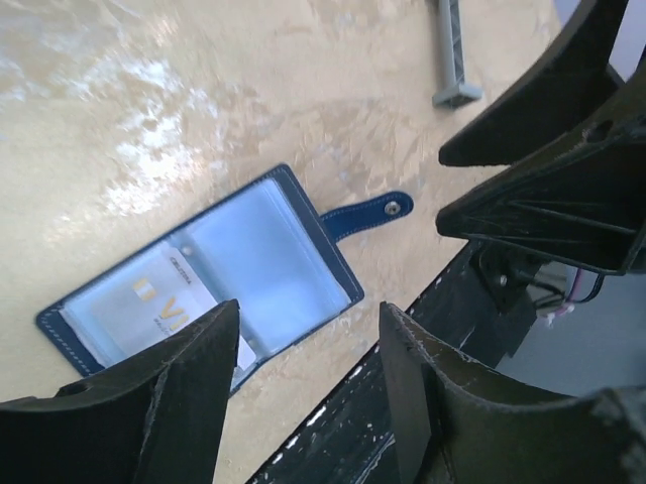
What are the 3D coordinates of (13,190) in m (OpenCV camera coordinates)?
(-0.155, -0.027, 0.191)

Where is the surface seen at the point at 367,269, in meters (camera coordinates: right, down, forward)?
(0.030, 0.019, 0.310)

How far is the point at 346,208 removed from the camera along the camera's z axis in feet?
0.831

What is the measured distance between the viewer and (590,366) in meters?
0.483

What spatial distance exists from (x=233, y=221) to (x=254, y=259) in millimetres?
27

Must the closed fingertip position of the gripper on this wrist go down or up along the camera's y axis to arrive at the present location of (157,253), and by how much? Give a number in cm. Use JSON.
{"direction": "up", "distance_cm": 2.0}

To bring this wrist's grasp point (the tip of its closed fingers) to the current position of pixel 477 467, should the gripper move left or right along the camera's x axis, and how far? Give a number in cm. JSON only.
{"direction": "right", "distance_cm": 3.0}

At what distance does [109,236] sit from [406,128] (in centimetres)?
24.9

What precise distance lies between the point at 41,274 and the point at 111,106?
9.8 cm

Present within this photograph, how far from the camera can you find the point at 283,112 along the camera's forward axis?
0.278 meters

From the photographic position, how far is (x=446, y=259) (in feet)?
1.188

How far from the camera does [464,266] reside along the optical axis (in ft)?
1.213

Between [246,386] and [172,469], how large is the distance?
0.567ft

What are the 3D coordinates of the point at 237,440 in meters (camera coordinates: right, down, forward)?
(-0.057, 0.122, 0.243)

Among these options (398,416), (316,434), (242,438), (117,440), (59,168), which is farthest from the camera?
(316,434)

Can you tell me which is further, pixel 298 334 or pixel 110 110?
pixel 298 334

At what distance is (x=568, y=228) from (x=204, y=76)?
0.734 ft

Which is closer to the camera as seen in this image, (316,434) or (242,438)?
(242,438)

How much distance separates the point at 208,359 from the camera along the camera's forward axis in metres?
0.107

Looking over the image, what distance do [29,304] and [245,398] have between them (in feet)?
0.426

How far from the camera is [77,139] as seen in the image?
0.680 ft

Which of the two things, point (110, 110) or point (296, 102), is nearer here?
point (110, 110)

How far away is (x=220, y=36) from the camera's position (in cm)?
25.6

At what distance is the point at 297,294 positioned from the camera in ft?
0.846

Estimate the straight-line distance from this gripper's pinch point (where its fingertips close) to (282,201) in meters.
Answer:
0.105

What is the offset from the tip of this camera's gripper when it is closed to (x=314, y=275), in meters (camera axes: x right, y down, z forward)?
(-0.001, -0.005, 0.103)

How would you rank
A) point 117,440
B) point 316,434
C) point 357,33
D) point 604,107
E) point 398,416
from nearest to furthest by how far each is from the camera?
point 117,440 → point 398,416 → point 604,107 → point 316,434 → point 357,33
